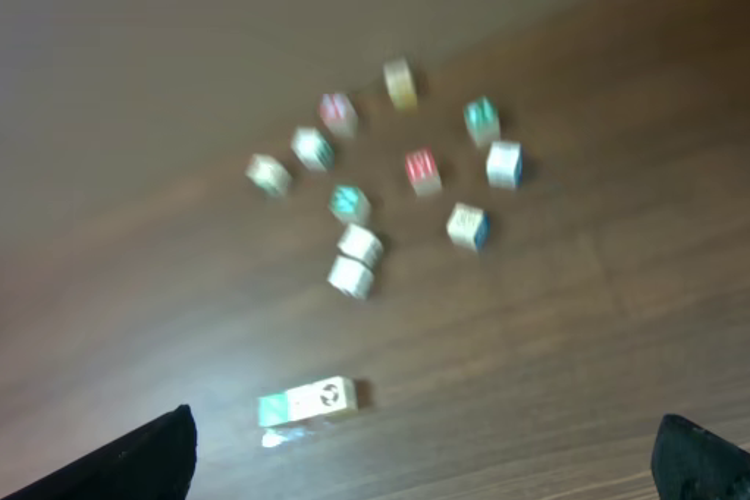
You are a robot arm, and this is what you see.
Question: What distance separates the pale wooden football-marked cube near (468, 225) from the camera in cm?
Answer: Approx. 48.1 centimetres

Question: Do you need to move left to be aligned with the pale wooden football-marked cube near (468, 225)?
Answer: Nope

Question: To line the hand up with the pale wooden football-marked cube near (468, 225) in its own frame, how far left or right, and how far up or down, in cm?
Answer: Right by 4.3 centimetres / down by 9.4 centimetres

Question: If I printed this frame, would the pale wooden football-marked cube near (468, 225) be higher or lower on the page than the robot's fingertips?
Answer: Higher

